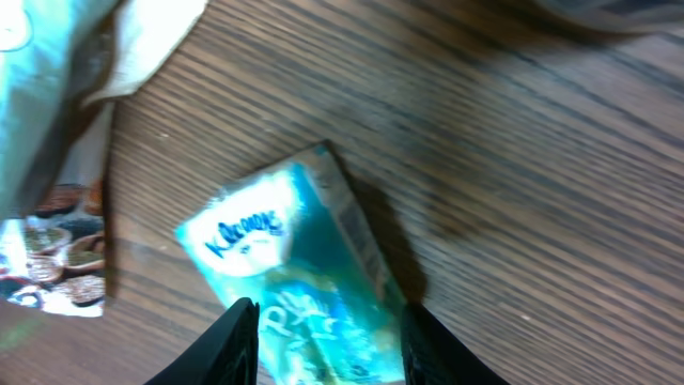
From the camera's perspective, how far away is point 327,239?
0.10 m

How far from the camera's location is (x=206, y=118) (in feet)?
0.40

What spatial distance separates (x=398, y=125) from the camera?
0.345 ft

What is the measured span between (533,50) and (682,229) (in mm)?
63

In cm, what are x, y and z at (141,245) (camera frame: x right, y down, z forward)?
(-8.8, 2.4, 15.3)

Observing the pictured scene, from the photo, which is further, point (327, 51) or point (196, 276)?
point (196, 276)

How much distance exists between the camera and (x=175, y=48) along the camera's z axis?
11.6 cm

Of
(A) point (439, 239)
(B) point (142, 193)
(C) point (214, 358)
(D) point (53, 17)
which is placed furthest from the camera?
(B) point (142, 193)

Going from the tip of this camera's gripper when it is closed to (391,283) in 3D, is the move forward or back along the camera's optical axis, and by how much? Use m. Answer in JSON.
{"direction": "forward", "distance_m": 0.021}

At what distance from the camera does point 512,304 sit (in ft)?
0.38

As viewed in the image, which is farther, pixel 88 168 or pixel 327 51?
pixel 88 168

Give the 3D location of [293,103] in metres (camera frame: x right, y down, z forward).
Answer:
(-0.015, -0.028, 0.112)

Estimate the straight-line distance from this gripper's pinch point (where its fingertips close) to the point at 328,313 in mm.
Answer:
12

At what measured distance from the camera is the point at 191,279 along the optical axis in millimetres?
152

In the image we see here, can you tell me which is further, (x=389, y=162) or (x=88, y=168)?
(x=88, y=168)

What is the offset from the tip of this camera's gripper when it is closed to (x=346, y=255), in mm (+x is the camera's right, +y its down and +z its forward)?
(2, -16, 7)

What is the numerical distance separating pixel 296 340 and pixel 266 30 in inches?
3.84

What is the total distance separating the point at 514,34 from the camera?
0.09m

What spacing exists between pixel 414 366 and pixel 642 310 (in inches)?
3.01

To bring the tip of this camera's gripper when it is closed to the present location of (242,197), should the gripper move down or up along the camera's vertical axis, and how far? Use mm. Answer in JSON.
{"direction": "up", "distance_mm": 33}

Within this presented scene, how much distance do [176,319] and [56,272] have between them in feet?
0.17

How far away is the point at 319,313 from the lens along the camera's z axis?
10.6cm

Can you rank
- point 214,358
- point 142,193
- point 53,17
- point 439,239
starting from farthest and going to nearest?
1. point 142,193
2. point 439,239
3. point 53,17
4. point 214,358

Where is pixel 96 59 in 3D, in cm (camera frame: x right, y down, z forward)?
(-7.3, -4.0, 10.4)

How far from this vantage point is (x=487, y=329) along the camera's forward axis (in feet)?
0.39

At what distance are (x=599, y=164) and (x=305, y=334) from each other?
98 mm

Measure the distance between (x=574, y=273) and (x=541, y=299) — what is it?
0.044 ft
